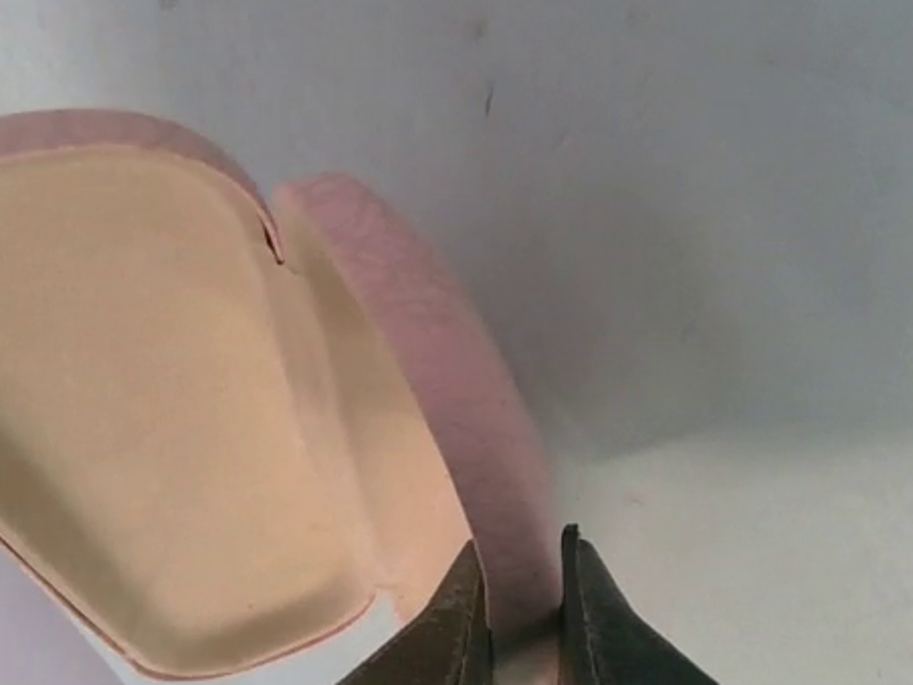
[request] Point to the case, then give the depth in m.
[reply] 524,578, 0.119 meters
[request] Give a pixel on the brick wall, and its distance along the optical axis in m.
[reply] No brick wall in view, so I can't say.
